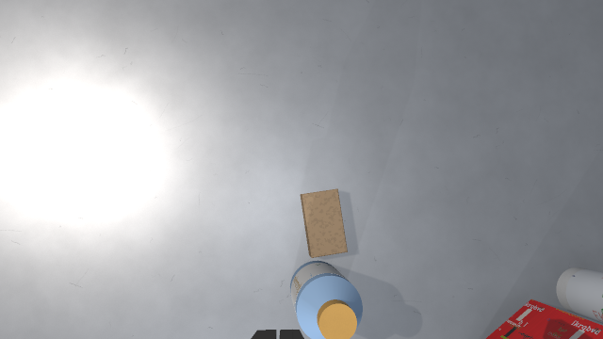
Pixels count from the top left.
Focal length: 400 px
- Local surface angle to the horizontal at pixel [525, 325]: 90°
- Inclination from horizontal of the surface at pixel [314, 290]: 57°
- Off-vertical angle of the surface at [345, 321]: 90°
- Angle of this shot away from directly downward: 7°
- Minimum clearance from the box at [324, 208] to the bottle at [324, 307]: 0.7 cm
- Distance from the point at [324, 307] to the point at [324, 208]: 12.4 cm
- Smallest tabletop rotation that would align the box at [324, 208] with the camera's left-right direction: 82°
